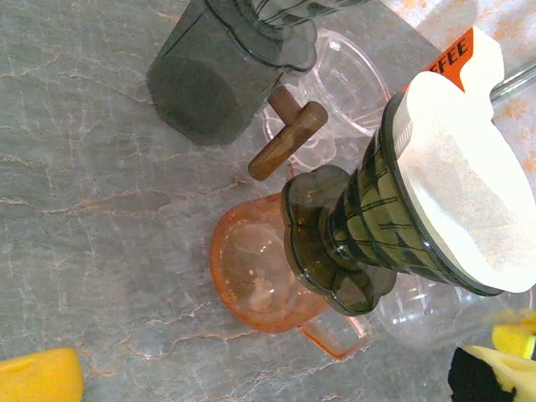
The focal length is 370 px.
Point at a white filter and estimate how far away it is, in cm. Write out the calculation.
Location: (469, 192)
Edge pixels: (409, 86), (527, 289)
Size in the image = √((527 - 409)² + (289 - 86)²) = 235 px
Real size ≈ 9.9 cm
Distance from the camera = focal length · real size / size in the image = 370 · 9.9 / 235 = 15.6 cm
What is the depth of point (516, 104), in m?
0.83
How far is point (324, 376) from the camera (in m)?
0.30
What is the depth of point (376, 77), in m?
0.36
